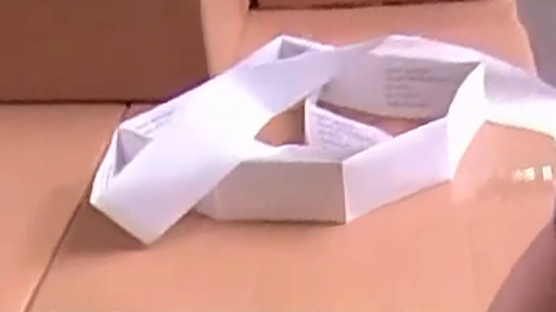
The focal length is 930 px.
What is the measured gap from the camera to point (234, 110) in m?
0.945

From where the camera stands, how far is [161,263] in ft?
2.840

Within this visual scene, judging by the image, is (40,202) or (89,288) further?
(40,202)

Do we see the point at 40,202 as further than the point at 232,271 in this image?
Yes

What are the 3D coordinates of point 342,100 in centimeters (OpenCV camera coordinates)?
(6.9, -6.0, 100.0)

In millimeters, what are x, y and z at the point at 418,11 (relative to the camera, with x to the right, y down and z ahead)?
(211, -218, 1390)

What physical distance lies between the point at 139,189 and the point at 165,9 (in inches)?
14.43

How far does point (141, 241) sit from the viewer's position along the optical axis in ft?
2.927

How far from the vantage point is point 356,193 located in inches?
34.70

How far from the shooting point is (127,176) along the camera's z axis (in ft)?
2.780

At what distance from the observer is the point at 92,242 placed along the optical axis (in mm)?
894

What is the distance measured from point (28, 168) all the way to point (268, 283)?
1.446ft

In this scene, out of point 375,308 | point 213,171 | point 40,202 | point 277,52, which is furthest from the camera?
point 40,202

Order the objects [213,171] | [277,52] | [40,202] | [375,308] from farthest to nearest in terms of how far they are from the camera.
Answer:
1. [40,202]
2. [277,52]
3. [213,171]
4. [375,308]

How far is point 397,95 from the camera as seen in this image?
1.022 m

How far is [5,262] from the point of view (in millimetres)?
1217

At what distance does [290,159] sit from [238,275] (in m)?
0.117

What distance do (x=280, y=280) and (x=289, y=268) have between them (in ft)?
0.059

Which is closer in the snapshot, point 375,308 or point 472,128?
point 375,308

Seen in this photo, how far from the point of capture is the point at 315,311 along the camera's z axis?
31.67 inches

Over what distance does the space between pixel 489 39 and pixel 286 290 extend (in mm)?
619

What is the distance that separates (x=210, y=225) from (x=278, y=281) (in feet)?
0.297

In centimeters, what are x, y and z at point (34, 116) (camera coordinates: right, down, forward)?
(-28.6, -4.7, 112.5)
